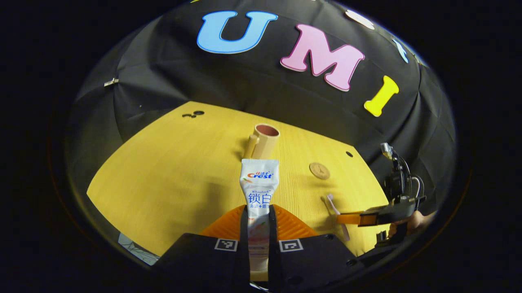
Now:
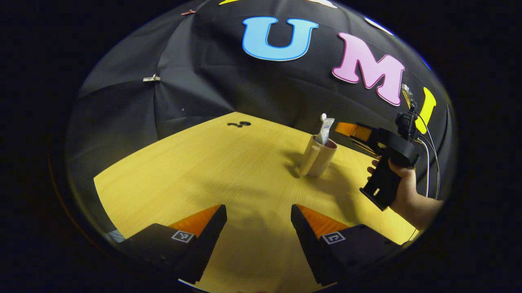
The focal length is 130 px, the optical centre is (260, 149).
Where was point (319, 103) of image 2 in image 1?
[267, 90]
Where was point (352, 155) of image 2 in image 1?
[300, 134]
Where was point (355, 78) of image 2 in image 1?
[303, 66]
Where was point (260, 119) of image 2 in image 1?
[213, 106]
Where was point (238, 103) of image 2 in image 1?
[192, 93]
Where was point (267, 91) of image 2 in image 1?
[217, 81]
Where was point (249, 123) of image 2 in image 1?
[203, 112]
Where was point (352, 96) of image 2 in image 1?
[298, 83]
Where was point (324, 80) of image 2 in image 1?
[272, 70]
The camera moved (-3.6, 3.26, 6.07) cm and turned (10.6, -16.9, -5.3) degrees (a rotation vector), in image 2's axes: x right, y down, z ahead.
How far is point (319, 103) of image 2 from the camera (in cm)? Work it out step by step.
Same point in image 1: (267, 90)
Lens distortion: too large to triangulate
Estimated depth ~ 47.7 cm
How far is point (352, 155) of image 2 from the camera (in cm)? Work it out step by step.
Same point in image 1: (300, 134)
Lens distortion: too large to triangulate
Estimated depth ~ 48.1 cm
